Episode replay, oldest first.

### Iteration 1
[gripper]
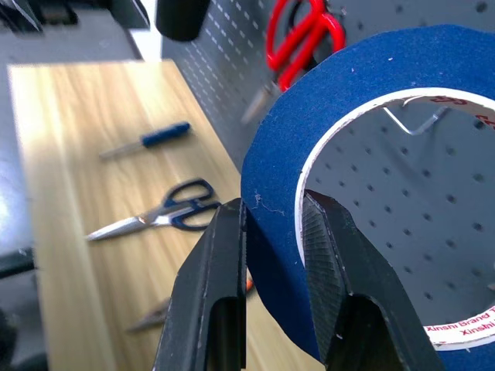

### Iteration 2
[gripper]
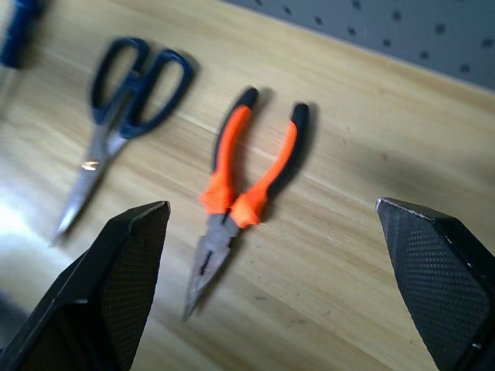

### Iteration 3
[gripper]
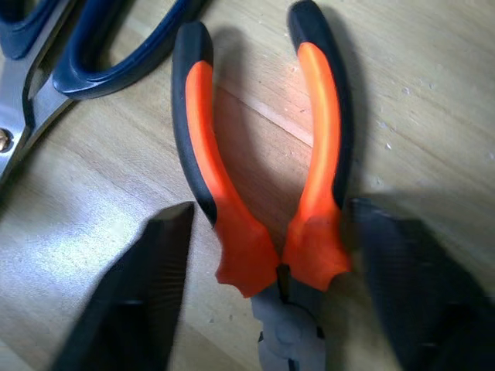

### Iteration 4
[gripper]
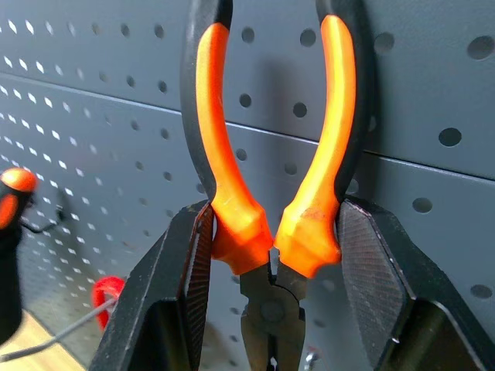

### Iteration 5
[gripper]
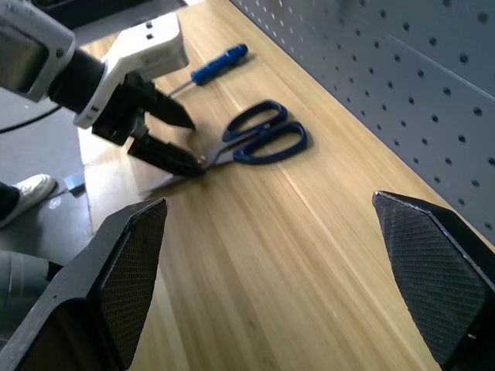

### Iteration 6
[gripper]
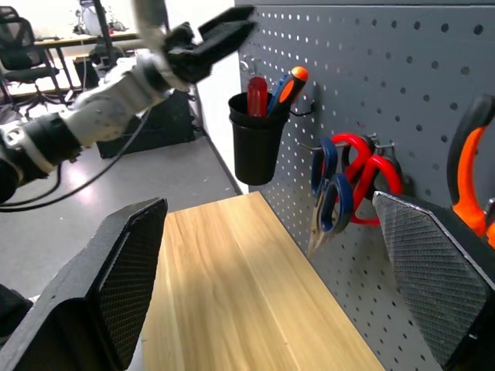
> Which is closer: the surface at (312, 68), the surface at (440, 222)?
surface at (440, 222)
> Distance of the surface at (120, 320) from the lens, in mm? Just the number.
66
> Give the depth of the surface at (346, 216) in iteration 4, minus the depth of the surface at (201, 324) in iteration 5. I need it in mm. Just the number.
-140
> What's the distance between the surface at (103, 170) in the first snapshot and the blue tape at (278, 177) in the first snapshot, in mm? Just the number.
408
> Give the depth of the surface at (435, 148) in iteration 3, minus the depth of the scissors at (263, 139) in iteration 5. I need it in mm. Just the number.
-214
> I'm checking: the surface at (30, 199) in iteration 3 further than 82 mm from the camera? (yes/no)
yes
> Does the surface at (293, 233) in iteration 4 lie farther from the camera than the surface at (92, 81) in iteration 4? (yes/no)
no
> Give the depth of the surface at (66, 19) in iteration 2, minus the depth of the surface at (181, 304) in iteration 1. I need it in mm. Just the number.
223
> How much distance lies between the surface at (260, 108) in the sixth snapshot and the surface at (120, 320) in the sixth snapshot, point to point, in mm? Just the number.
341
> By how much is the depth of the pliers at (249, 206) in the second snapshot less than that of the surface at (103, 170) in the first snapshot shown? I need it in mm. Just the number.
241
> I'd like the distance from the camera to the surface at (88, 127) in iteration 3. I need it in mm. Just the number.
129
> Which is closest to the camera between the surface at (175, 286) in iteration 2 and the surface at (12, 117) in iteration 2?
surface at (175, 286) in iteration 2
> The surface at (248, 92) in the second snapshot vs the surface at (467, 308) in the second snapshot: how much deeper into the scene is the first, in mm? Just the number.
158
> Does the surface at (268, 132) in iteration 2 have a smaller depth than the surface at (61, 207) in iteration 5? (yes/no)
yes
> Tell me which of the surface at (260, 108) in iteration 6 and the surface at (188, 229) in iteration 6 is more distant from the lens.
surface at (188, 229) in iteration 6
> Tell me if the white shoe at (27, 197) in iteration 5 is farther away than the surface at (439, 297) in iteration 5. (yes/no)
yes
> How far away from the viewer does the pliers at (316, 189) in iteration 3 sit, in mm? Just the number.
98
